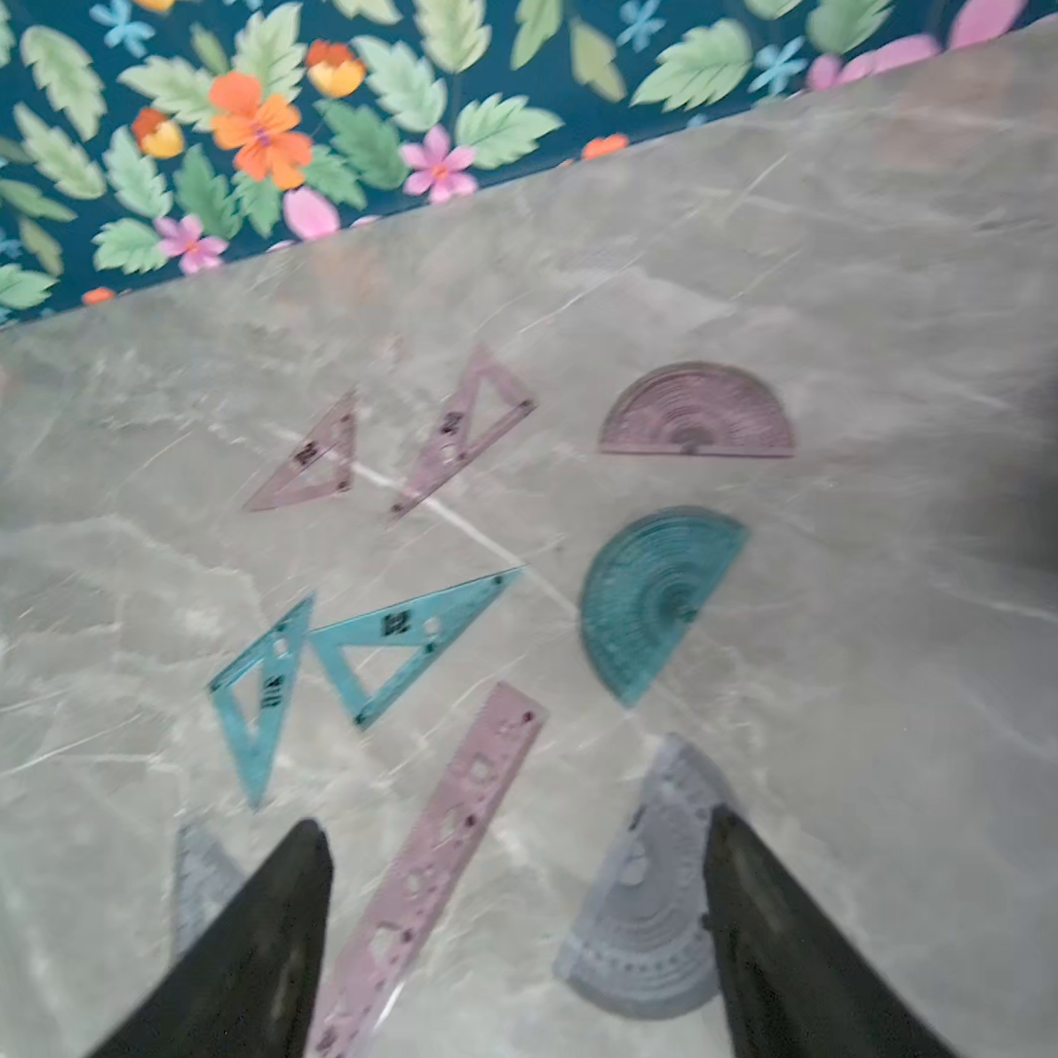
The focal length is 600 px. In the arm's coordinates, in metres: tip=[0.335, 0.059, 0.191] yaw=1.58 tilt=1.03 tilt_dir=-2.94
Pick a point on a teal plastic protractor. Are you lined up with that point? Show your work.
Teal plastic protractor: at (654, 592)
Spot straight below the gripper: (639, 875)
Offset right in the image ≈ 0.020 m
Offset up in the image ≈ 0.112 m
Image right, in the arm's axes = (cos(yaw), sin(yaw)) = (cos(1.58), sin(1.58)) = (-0.009, 1.000)
Image up, in the arm's axes = (-sin(yaw), cos(yaw)) = (-1.000, -0.009)
Move = offset right · image right + offset up · image up = 0.020 · (-0.009, 1.000) + 0.112 · (-1.000, -0.009) = (-0.112, 0.019) m
Target = tip + move = (0.335, 0.059) + (-0.112, 0.019) = (0.223, 0.078) m
Length of the move = √((-0.112)² + 0.019²) = 0.114 m
Lined up (within 0.02 m)? 0.114 ≥ 0.02, so no
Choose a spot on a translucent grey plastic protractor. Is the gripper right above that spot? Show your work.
Translucent grey plastic protractor: at (645, 923)
Spot straight below the gripper: (639, 875)
Offset right in the image ≈ 0.001 m
Offset up in the image ≈ -0.015 m
Image right, in the arm's axes = (cos(yaw), sin(yaw)) = (cos(1.58), sin(1.58)) = (-0.009, 1.000)
Image up, in the arm's axes = (-sin(yaw), cos(yaw)) = (-1.000, -0.009)
Move = offset right · image right + offset up · image up = 0.001 · (-0.009, 1.000) + (-0.015) · (-1.000, -0.009) = (0.015, 0.001) m
Target = tip + move = (0.335, 0.059) + (0.015, 0.001) = (0.350, 0.060) m
Length of the move = √(0.015² + 0.001²) = 0.015 m
Lined up (within 0.02 m)? 0.015 < 0.02, so yes
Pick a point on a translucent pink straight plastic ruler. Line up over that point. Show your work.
Translucent pink straight plastic ruler: at (432, 870)
Spot straight below the gripper: (639, 875)
Offset right in the image ≈ -0.091 m
Offset up in the image ≈ 0.002 m
Image right, in the arm's axes = (cos(yaw), sin(yaw)) = (cos(1.58), sin(1.58)) = (-0.009, 1.000)
Image up, in the arm's axes = (-sin(yaw), cos(yaw)) = (-1.000, -0.009)
Move = offset right · image right + offset up · image up = -0.091 · (-0.009, 1.000) + 0.002 · (-1.000, -0.009) = (-0.001, -0.091) m
Target = tip + move = (0.335, 0.059) + (-0.001, -0.091) = (0.334, -0.032) m
Length of the move = √((-0.001)² + (-0.091)²) = 0.091 m
Lined up before the move (within 0.02 m)? 0.091 ≥ 0.02, so no
